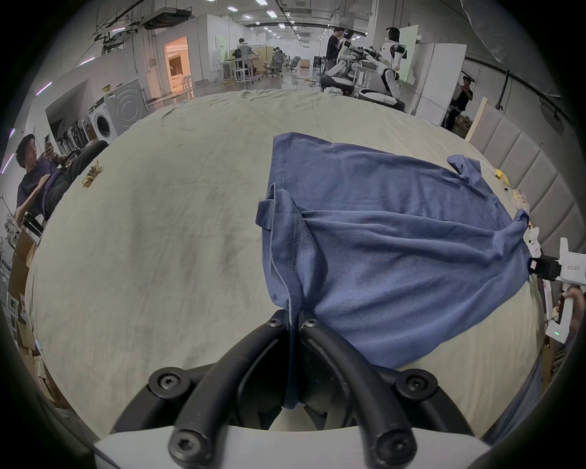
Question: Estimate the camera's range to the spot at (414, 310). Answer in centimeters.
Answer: approx. 12.4 cm

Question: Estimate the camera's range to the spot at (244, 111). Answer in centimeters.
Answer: approx. 39.1 cm

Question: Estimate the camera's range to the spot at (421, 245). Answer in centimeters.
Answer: approx. 15.0 cm

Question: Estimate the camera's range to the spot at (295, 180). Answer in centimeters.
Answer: approx. 20.9 cm

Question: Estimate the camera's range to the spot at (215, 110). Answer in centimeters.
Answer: approx. 42.2 cm

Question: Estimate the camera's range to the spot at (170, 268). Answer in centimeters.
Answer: approx. 14.3 cm

